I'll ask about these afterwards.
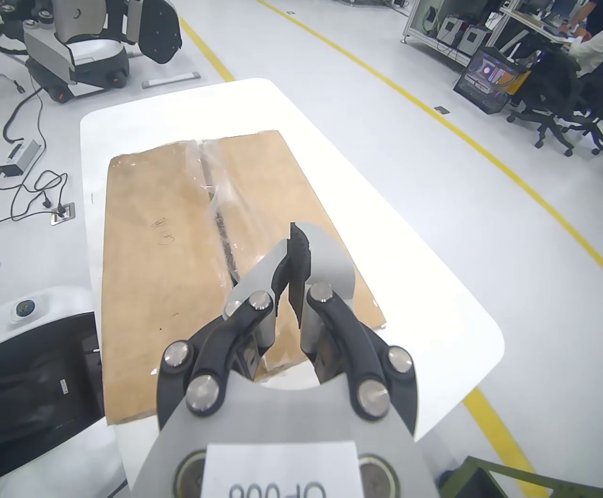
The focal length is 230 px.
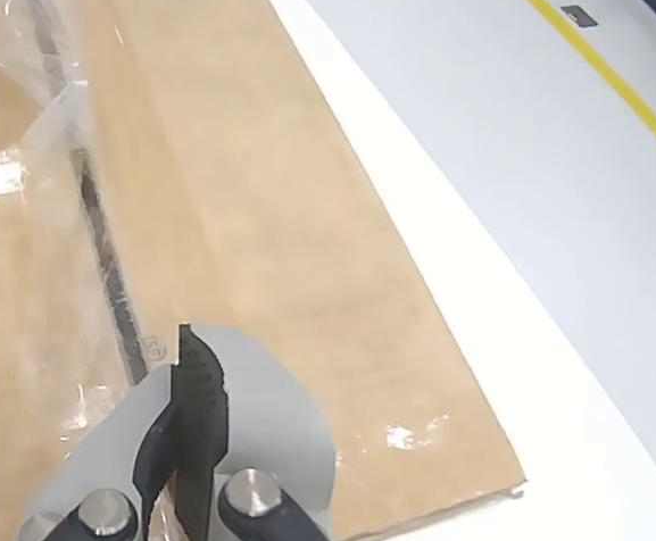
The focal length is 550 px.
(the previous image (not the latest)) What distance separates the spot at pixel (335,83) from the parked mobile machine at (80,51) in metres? 1.94 meters
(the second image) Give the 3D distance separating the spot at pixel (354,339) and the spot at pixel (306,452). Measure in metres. 0.12 meters
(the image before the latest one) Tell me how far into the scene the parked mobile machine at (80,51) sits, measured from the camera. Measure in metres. 1.42 meters
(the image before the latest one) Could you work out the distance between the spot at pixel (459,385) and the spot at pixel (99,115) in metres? 1.02 meters
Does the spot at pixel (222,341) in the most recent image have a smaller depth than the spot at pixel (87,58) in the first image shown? yes
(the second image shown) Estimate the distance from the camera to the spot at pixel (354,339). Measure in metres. 0.21 meters
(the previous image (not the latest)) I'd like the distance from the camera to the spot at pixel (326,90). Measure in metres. 1.90 meters
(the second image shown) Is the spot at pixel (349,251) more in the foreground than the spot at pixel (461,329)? yes
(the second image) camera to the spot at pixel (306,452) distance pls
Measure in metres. 0.09 meters
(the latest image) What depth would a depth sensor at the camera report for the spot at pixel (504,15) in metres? 2.14 meters
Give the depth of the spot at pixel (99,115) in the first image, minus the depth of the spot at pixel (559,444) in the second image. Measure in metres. 0.18 meters
